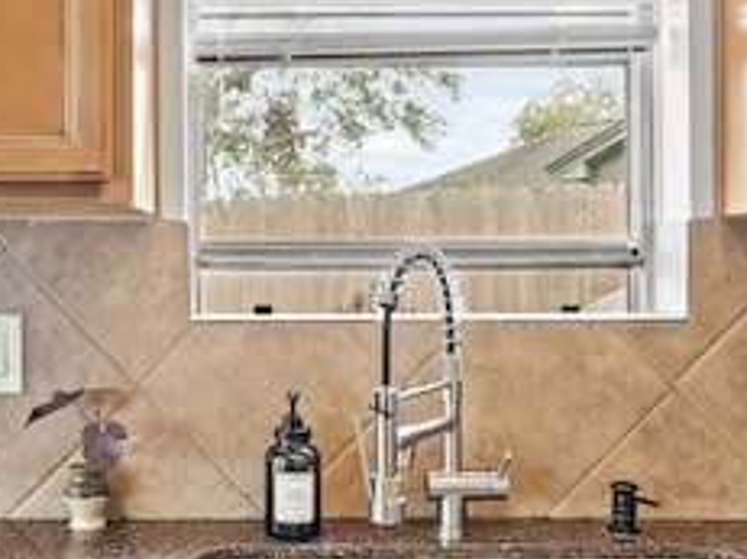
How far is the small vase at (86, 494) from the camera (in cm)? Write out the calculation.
Edges: (81, 463), (81, 533)
Real size ~ 10.6 cm
Size in pixels = 533 - 463 = 70 px
Focal length ~ 1150 px
Depth = focal length * real size / size in pixels = 1150 * 10.6 / 70 = 174.1 cm
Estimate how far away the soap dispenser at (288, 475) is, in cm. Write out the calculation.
Edges: (291, 389), (291, 542)
Real size ~ 22.3 cm
Size in pixels = 542 - 389 = 153 px
Depth = focal length * real size / size in pixels = 1150 * 22.3 / 153 = 167.6 cm
